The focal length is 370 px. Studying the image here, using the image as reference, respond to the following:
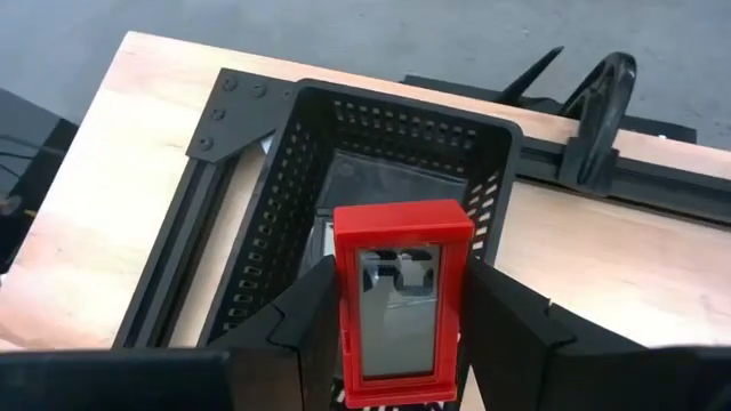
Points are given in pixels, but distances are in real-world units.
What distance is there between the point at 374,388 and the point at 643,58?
4.167 feet

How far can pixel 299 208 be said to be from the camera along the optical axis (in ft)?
0.681

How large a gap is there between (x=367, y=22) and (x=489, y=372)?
123.0cm

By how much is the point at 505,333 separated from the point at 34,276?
29.9 cm

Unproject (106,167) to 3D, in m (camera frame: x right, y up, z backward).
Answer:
(-0.180, 0.029, -0.253)

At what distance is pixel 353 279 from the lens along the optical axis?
0.093 m

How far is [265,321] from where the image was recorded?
67 mm

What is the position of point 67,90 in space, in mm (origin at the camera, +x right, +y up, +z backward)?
(-1026, 405, -1250)

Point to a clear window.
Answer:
(399, 290)

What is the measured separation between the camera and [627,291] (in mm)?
193

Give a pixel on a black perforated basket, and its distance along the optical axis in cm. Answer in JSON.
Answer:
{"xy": [377, 148], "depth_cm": 22.0}

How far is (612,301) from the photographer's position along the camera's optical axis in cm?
19.3

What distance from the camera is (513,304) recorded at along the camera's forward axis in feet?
0.239

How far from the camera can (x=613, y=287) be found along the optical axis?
0.194m

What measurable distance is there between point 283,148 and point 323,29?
3.673ft

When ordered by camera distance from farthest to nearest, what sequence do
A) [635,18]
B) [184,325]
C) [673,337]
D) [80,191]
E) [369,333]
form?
[635,18] > [80,191] > [184,325] > [673,337] > [369,333]

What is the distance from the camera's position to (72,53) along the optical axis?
1.293m

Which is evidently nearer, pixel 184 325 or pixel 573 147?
pixel 573 147

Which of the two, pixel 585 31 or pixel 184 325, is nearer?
pixel 184 325
